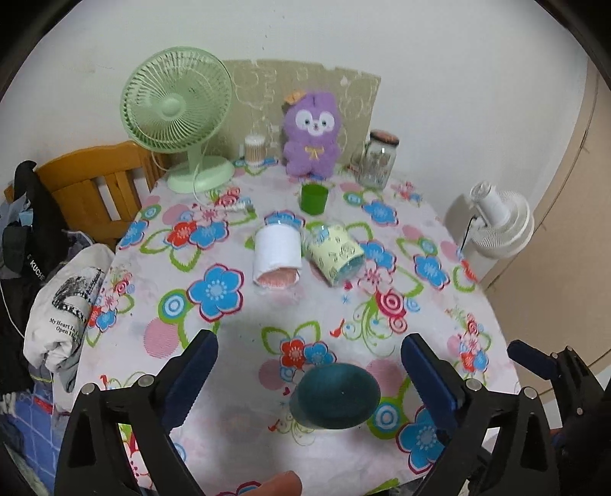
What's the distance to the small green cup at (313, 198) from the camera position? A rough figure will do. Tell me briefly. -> 43 centimetres.
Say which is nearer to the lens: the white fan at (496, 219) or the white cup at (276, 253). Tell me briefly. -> The white cup, I think.
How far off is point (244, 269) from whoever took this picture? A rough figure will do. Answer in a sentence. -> Its depth is about 35 centimetres.
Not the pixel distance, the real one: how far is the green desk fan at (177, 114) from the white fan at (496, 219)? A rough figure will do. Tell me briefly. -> Estimated: 94 centimetres.
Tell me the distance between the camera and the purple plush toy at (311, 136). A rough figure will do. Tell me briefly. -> Roughly 48 centimetres.
